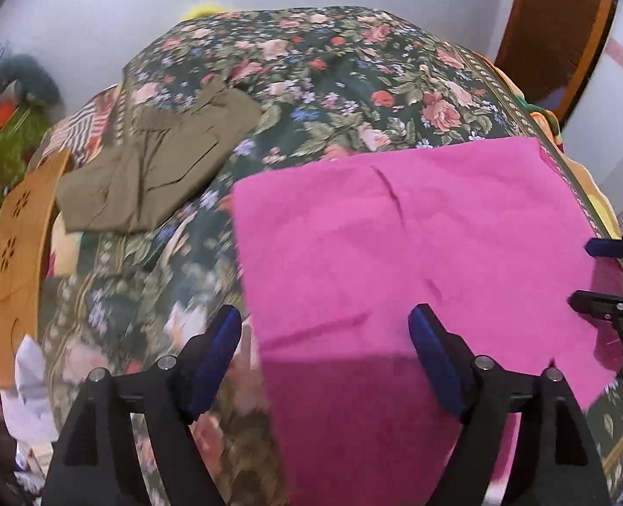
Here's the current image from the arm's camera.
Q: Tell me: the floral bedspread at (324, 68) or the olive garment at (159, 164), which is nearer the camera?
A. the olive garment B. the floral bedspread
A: B.
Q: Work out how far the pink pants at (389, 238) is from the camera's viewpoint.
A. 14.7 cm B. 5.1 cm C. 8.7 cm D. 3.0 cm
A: A.
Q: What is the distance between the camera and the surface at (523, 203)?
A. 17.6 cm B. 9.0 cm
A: A.
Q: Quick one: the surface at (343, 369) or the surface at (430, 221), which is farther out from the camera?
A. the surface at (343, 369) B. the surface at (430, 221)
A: B.
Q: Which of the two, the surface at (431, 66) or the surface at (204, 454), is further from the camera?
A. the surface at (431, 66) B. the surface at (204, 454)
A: A.
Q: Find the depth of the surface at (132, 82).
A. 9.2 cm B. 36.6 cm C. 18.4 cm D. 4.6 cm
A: B.
